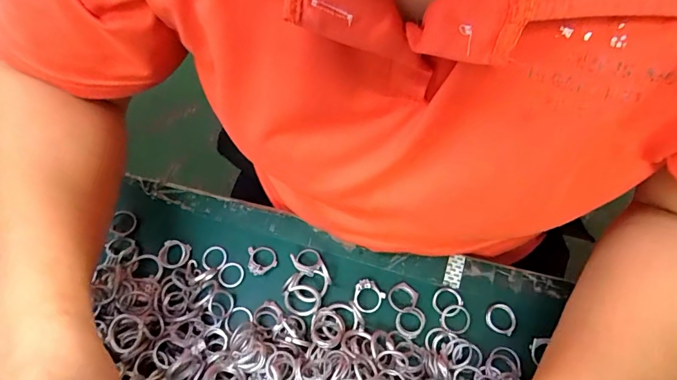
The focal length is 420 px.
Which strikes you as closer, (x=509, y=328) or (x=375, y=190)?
(x=375, y=190)

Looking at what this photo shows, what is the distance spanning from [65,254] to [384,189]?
188mm

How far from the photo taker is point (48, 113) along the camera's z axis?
0.273m

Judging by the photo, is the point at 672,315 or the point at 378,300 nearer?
the point at 672,315

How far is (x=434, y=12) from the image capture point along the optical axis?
0.540 feet

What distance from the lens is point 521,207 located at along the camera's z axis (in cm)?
23.2

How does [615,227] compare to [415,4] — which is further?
[615,227]

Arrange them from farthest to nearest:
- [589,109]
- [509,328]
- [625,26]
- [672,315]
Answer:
[509,328] → [672,315] → [589,109] → [625,26]

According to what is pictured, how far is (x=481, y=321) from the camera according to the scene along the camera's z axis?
320 mm

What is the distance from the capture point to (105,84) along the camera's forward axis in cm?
27.8

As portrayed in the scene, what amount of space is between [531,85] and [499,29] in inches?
1.63

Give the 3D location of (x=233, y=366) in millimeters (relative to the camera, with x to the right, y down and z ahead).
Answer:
(-71, 118, 283)

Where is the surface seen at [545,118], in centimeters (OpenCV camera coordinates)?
(9.4, -3.2, 19.1)

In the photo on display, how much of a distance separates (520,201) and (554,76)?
0.075 m

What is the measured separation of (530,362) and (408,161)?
18.4cm

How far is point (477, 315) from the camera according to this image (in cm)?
32.2

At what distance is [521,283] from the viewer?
332mm

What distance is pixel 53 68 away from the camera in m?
0.258

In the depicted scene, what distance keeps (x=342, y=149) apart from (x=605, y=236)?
7.03 inches

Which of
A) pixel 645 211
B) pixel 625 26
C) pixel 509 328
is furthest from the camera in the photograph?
pixel 509 328

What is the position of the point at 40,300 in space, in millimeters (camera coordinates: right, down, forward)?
(-158, 59, 224)

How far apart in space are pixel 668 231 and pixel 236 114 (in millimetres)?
255

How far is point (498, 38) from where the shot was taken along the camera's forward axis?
0.156 m
